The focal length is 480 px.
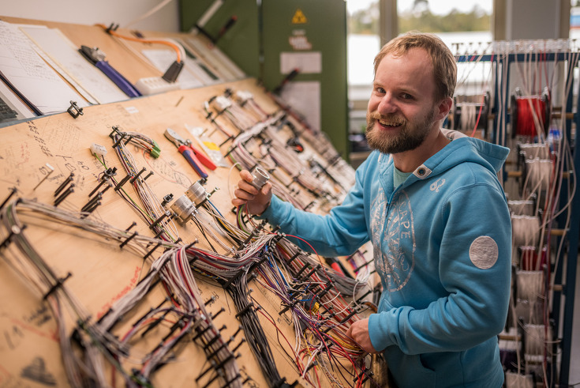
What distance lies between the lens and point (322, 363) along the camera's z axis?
143 centimetres

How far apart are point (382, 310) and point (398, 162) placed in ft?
1.71

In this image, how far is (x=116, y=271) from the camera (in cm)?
118

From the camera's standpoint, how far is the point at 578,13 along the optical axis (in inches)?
190

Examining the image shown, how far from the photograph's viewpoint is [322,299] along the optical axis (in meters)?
1.69

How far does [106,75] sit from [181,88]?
0.46 meters

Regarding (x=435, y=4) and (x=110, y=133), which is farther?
(x=435, y=4)

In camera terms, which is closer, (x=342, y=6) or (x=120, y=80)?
(x=120, y=80)

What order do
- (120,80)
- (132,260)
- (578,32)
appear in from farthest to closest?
1. (578,32)
2. (120,80)
3. (132,260)

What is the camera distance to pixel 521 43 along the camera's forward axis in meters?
2.33

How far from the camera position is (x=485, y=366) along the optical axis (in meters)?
1.51

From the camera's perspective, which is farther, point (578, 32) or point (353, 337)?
point (578, 32)

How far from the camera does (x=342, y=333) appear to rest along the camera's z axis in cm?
156

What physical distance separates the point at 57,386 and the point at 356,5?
5054mm

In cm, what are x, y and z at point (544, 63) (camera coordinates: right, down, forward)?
(120, -61, 225)

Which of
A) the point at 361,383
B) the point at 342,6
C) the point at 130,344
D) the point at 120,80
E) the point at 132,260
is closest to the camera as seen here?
the point at 130,344

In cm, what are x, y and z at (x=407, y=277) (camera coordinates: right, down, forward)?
(37, 26, 149)

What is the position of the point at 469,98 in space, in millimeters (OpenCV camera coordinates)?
(906, -483, 2408)

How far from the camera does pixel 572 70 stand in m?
2.19

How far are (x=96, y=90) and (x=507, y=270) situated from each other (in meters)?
1.67

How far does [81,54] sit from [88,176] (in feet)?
3.32

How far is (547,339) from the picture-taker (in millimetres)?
2363

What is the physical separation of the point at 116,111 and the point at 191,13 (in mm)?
2119
